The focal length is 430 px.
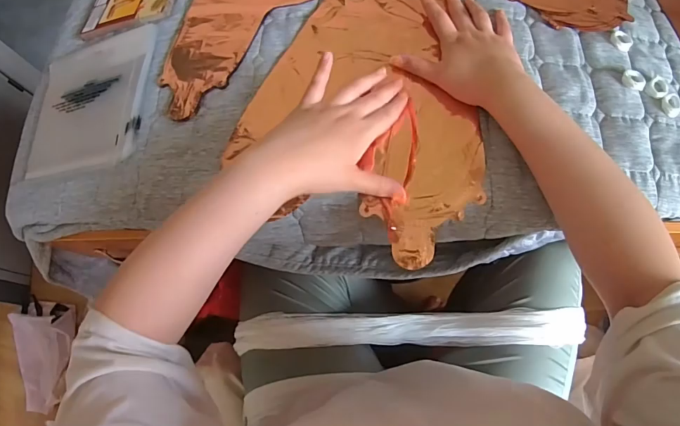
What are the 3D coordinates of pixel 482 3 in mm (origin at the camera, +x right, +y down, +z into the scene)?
(171, -257, 461)

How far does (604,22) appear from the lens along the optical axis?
0.424m

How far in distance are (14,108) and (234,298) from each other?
134.3 centimetres

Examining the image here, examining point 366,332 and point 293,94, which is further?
point 366,332

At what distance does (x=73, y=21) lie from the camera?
0.588 metres

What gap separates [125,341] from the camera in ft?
1.063

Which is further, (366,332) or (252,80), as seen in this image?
(366,332)

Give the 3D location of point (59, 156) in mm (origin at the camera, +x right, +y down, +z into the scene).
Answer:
(-375, -82, 487)

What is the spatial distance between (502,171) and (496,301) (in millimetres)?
268

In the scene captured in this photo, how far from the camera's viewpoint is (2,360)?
120.6 centimetres

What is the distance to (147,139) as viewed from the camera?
48.7 cm

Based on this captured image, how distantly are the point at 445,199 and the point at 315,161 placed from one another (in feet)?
0.429

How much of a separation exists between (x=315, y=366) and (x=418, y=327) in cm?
16.0

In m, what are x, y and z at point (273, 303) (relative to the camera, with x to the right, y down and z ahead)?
(-0.105, 0.141, 0.665)

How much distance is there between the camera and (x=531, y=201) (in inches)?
15.59

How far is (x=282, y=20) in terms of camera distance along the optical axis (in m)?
0.501

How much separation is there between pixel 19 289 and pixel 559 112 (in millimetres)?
1693

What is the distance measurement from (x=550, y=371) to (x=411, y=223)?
1.040 ft

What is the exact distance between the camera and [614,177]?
0.308 m

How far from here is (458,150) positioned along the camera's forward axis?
41.8 cm
